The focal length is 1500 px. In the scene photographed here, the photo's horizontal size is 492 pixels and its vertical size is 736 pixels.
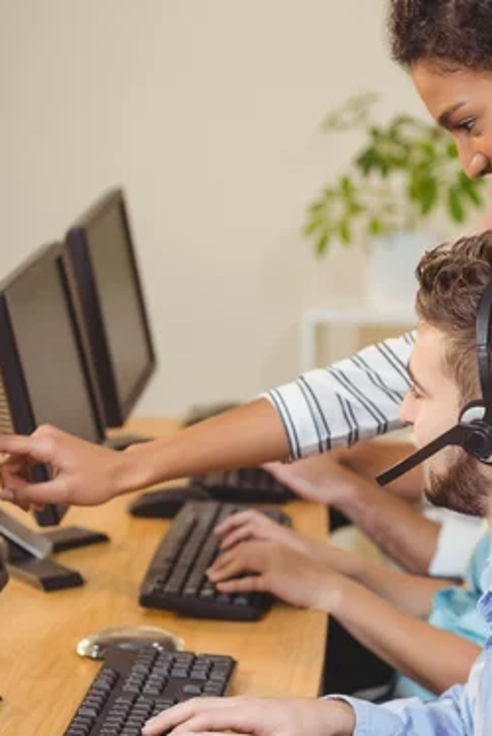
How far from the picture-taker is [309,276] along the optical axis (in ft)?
12.9

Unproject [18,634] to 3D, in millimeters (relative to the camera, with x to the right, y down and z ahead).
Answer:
(-286, 335, 1884)

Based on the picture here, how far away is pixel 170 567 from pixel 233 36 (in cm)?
205

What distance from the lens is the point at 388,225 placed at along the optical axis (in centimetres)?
366

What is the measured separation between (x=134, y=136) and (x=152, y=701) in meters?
2.49

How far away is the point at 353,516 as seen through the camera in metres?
2.49

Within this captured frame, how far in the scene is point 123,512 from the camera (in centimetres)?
241

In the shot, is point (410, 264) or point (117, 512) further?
point (410, 264)

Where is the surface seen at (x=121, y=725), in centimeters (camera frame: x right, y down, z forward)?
(-13, 36, 152)

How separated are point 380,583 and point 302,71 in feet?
6.20

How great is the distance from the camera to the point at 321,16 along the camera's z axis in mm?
3760

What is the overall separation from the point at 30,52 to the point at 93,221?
4.73ft

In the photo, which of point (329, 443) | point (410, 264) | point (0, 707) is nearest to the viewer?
point (0, 707)

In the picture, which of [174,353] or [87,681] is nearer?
[87,681]

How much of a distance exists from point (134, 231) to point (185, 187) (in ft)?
0.58

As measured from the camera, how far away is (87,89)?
3.86m

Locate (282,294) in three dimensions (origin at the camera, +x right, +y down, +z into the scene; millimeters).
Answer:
(95, -192, 3933)

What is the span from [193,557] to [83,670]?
35 centimetres

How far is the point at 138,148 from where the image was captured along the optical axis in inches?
153

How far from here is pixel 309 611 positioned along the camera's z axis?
6.52 ft

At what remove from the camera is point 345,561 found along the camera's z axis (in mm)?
2194

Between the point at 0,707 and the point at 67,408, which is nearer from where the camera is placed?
the point at 0,707

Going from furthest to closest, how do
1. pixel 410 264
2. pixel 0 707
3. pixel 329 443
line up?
1. pixel 410 264
2. pixel 329 443
3. pixel 0 707
